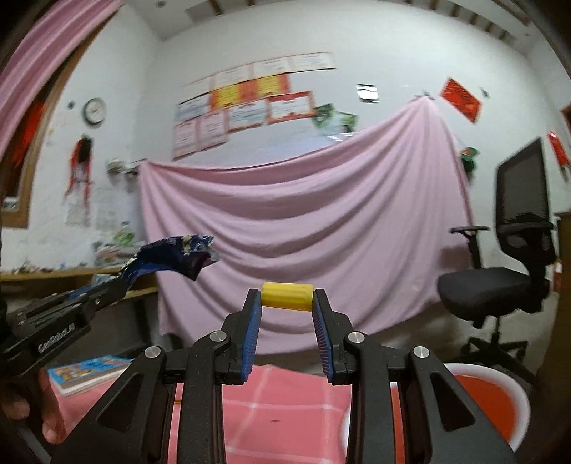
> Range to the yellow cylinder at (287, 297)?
119 millimeters.
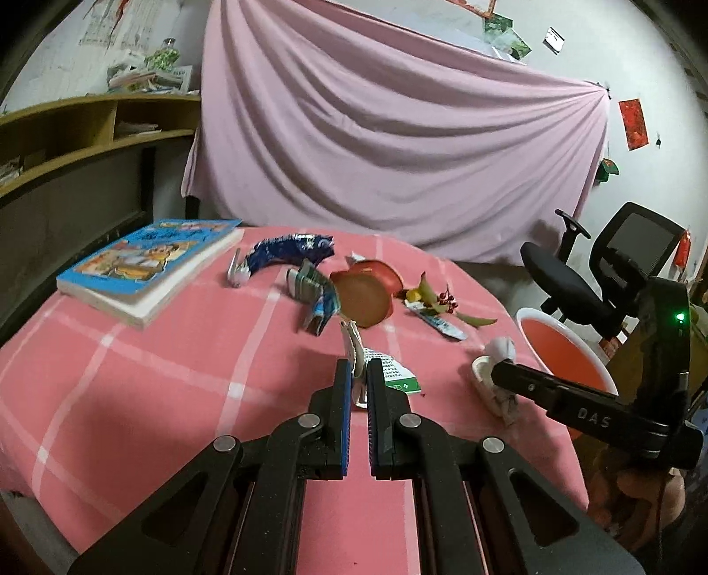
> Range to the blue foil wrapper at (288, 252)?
274 millimeters.
